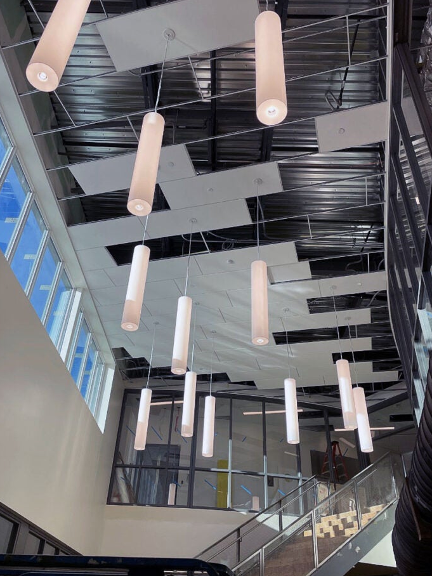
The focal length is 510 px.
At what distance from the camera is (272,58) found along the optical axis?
3812 millimetres

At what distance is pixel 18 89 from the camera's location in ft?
24.0

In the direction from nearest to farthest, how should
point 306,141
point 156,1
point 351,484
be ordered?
point 156,1, point 306,141, point 351,484

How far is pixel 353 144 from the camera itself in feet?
25.5

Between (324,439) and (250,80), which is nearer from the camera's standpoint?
(250,80)

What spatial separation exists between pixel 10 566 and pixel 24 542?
313 inches

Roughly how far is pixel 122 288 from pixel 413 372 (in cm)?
647

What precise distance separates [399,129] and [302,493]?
960 cm

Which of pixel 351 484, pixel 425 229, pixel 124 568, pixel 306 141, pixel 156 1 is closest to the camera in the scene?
pixel 124 568

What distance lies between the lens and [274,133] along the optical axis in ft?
28.9

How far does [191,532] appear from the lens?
13899 mm

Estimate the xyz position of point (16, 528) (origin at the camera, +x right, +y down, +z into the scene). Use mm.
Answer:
(-3124, 3763, 8005)

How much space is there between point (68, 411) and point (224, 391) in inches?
284

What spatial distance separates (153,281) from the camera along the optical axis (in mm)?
11117

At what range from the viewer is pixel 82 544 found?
11.9 metres

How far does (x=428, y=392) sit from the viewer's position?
373 cm

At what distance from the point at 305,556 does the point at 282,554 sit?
514 millimetres

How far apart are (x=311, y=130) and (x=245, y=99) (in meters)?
1.29

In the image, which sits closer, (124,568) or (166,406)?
(124,568)

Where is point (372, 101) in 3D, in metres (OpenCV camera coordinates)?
(2.52, -3.01, 8.20)

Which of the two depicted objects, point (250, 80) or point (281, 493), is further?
point (281, 493)

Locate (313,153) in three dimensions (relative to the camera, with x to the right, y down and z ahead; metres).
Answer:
(1.59, -2.19, 8.26)

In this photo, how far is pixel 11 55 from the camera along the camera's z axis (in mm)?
7118
